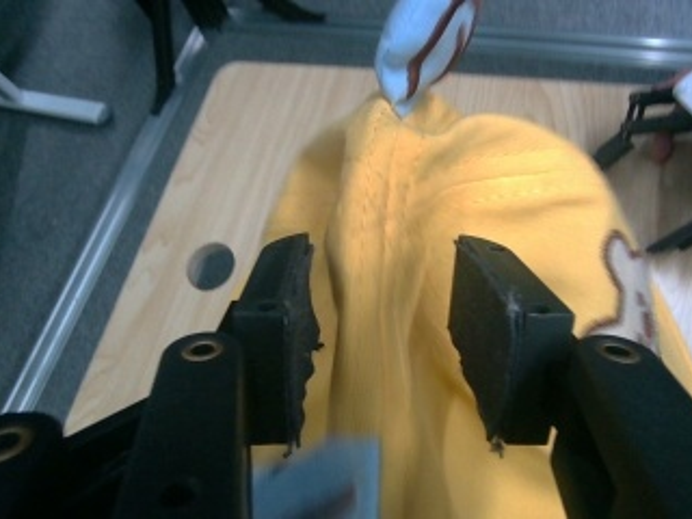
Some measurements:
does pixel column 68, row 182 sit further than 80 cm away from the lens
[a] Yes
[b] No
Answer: [a]
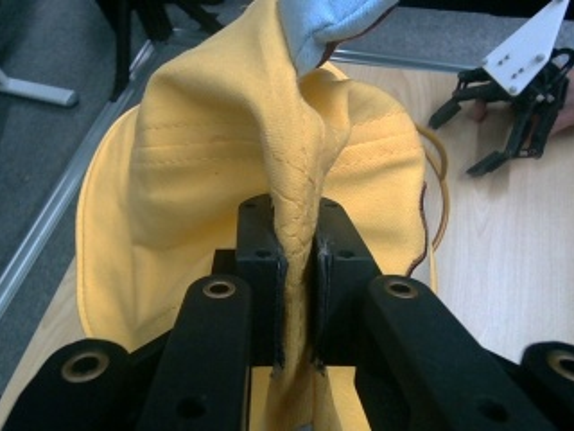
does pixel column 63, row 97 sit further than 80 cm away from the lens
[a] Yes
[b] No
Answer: [a]
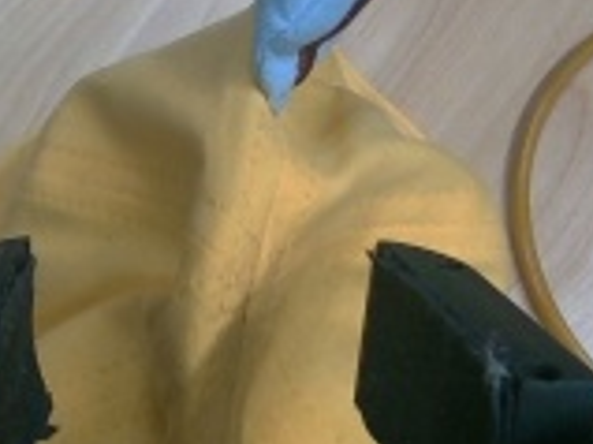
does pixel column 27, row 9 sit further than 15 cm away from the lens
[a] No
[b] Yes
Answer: [b]
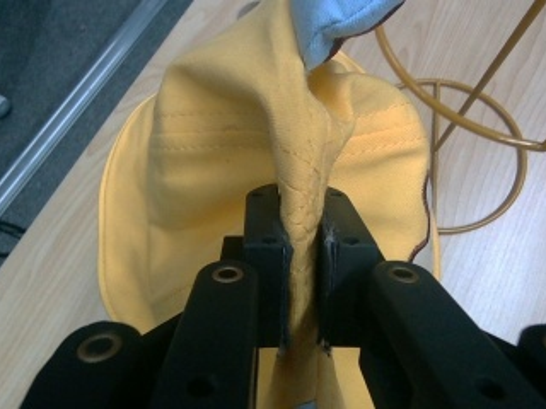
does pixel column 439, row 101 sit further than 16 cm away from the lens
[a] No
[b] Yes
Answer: [b]
